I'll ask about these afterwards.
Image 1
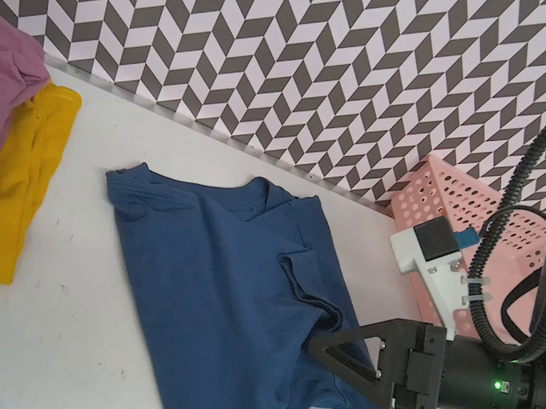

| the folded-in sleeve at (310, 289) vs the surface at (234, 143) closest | the folded-in sleeve at (310, 289) |
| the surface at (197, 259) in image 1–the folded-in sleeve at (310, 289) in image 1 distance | 13 centimeters |
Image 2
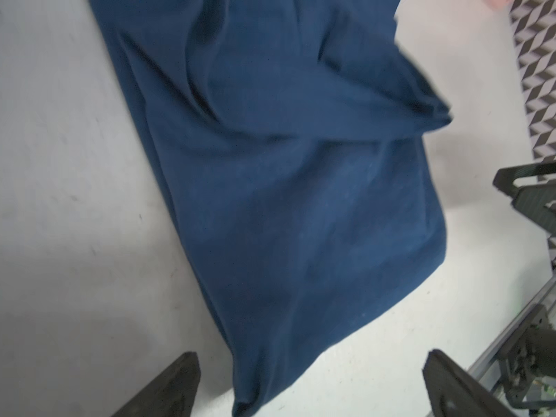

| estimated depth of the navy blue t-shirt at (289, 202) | 14 centimeters |
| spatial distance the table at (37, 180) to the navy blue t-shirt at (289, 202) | 11 centimeters |
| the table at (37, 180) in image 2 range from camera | 11 centimeters |
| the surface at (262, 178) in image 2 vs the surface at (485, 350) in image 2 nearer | the surface at (262, 178) in image 2 |
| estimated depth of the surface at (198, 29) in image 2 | 13 centimeters |
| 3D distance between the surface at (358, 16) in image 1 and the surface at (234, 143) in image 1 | 18 centimeters |
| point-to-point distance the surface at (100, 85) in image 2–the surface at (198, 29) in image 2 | 6 centimeters |
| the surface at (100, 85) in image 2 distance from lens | 12 centimeters |
